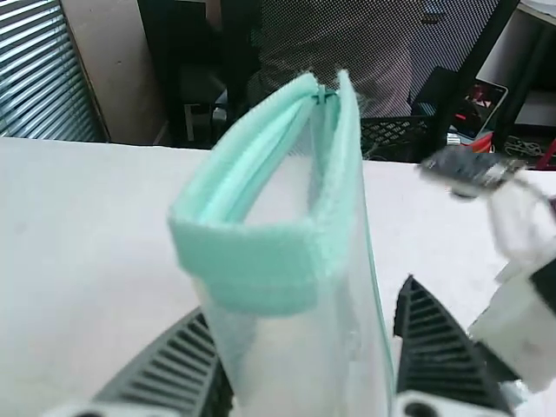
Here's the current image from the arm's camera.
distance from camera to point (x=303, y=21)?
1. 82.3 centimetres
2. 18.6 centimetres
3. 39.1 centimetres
1

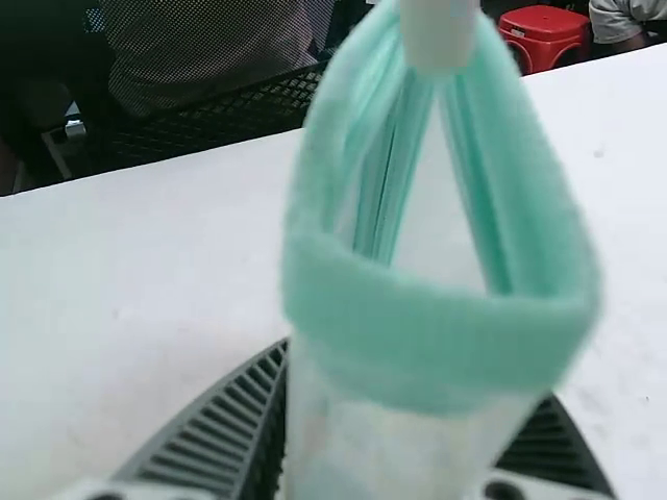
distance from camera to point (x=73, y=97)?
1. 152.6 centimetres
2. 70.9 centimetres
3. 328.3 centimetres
2

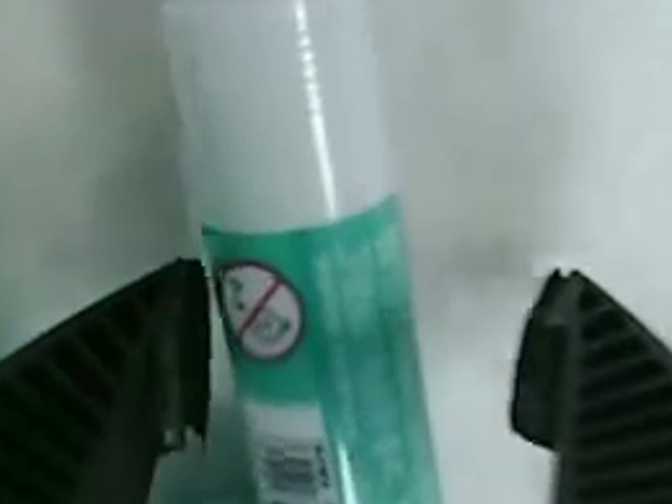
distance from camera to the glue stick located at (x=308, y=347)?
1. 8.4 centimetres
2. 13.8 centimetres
2

